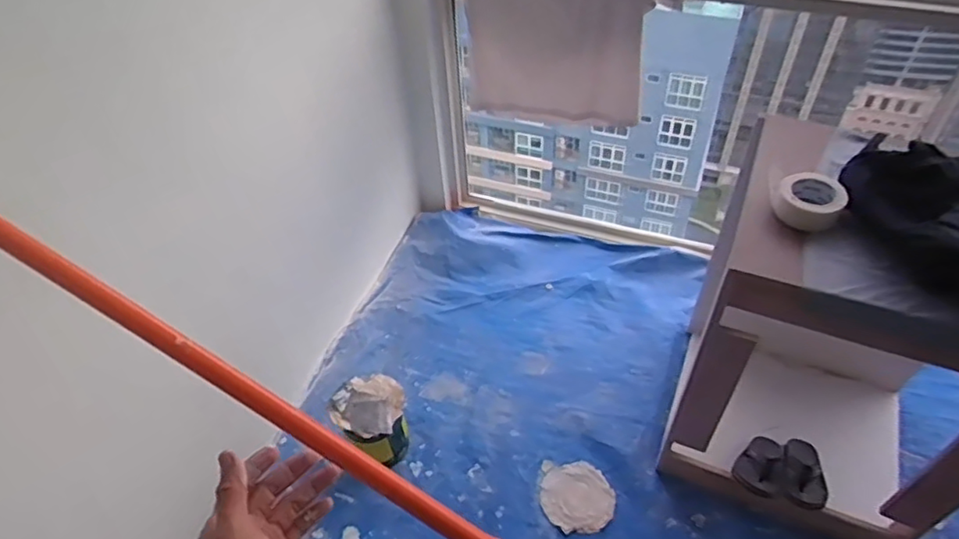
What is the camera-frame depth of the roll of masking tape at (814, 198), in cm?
112.8
